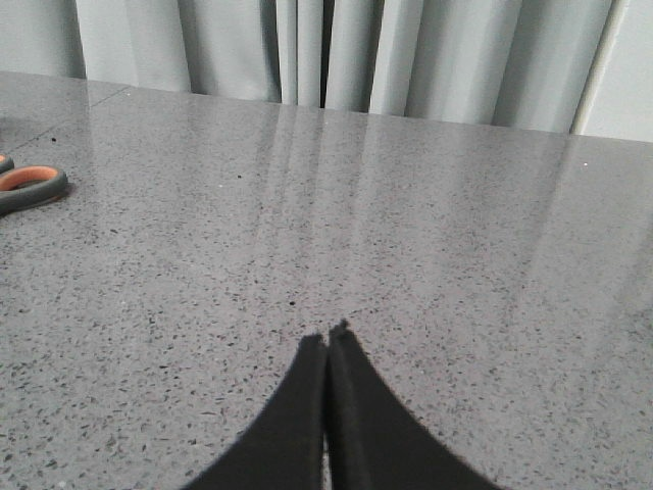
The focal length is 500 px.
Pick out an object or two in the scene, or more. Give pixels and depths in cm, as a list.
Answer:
- scissors handle (31, 188): 32.5 cm

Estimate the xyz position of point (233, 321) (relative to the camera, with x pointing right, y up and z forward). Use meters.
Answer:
(-0.048, -0.042, 0.244)

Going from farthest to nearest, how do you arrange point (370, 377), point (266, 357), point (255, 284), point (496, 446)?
point (255, 284) > point (266, 357) > point (496, 446) > point (370, 377)

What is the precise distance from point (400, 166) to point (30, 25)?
49.2cm

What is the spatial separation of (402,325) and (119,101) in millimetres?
457

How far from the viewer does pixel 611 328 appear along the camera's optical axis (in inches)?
10.65

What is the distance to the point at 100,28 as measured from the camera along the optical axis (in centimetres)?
60.8

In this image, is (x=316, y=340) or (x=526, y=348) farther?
(x=526, y=348)

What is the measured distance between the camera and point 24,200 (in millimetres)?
320

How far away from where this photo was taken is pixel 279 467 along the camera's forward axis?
6.5cm

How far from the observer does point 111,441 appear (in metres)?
0.178

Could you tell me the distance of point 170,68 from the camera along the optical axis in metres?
0.634

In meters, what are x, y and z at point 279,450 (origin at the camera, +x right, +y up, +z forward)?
(-0.007, -0.030, 0.069)

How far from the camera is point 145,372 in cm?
20.9

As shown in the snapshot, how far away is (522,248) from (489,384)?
0.488 ft

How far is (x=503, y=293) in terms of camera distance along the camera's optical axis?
11.43 inches

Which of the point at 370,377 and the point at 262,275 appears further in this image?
the point at 262,275

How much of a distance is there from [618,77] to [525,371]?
0.543 meters
